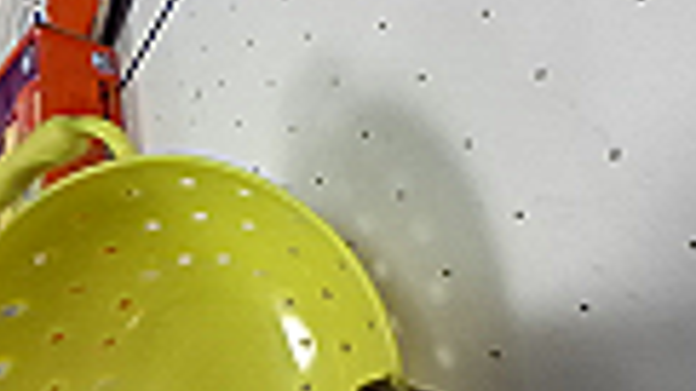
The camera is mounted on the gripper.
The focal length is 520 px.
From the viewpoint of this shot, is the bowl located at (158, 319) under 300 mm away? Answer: Yes.
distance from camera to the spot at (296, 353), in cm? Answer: Estimated at 16.1 cm.
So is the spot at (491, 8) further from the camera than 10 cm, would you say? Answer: Yes.
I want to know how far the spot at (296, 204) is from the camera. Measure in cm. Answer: Roughly 12.9 cm from the viewpoint.
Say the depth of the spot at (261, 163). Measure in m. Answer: Around 0.198 m.
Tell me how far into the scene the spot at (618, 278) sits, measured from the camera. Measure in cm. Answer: 11.2 cm or so.
